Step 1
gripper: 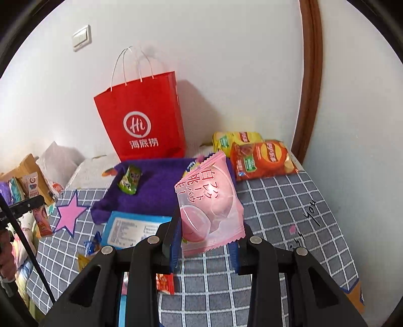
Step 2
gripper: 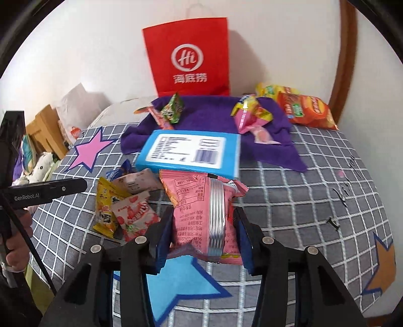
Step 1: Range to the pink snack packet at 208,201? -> About 9.7 cm.
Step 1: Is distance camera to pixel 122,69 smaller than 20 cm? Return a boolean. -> False
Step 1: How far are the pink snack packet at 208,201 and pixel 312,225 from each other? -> About 33.3 cm.
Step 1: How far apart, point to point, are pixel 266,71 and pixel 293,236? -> About 49.9 cm.
